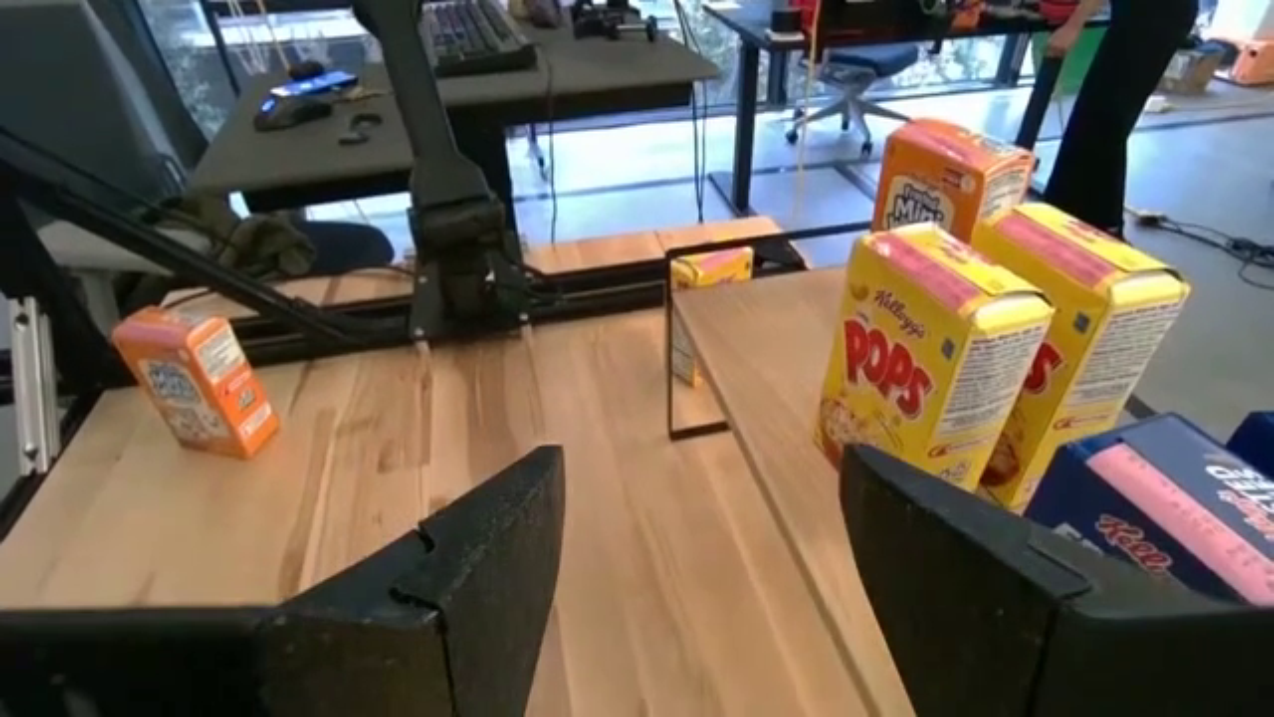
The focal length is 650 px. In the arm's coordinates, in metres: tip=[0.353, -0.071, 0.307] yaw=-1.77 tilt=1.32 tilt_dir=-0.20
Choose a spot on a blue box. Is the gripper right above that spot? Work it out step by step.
Blue box: pixel (1147, 494)
Where the gripper would land: below the picture
Offset right in the picture: about 0.116 m
Offset up in the picture: about 0.036 m
Picture right, in the arm's axes = (cos(yaw), sin(yaw)) = (cos(-1.77), sin(-1.77)) = (-0.198, -0.980)
Picture up, in the arm's axes = (-sin(yaw), cos(yaw)) = (0.980, -0.198)
Move = offset right * picture right + offset up * picture up = 0.116 * (-0.198, -0.980) + 0.036 * (0.980, -0.198) = (0.012, -0.121) m
New position = tip + move = (0.353, -0.071) + (0.012, -0.121) = (0.365, -0.192) m
Length of the move = sqrt(0.012^2 + (-0.121)^2) = 0.122 m
Lined up (within 0.02 m)? 0.122 >= 0.02, so no
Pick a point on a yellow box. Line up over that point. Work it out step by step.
Yellow box: pixel (944, 319)
Where the gripper would land: below the picture
Offset right in the picture: about 0.098 m
Offset up in the picture: about 0.126 m
Picture right, in the arm's axes = (cos(yaw), sin(yaw)) = (cos(-1.77), sin(-1.77)) = (-0.198, -0.980)
Picture up, in the arm's axes = (-sin(yaw), cos(yaw)) = (0.980, -0.198)
Move = offset right * picture right + offset up * picture up = 0.098 * (-0.198, -0.980) + 0.126 * (0.980, -0.198) = (0.104, -0.121) m
New position = tip + move = (0.353, -0.071) + (0.104, -0.121) = (0.457, -0.192) m
Length of the move = sqrt(0.104^2 + (-0.121)^2) = 0.160 m
Lined up before moving (within 0.02 m)? 0.160 >= 0.02, so no
